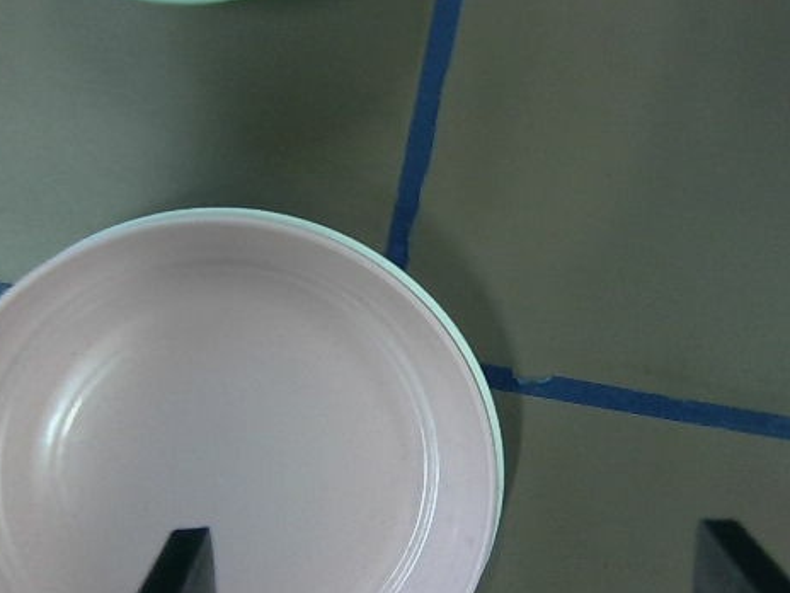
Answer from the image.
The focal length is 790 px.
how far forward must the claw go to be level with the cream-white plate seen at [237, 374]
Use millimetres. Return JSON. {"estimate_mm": 140}
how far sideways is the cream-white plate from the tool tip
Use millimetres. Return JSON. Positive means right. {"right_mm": -71}
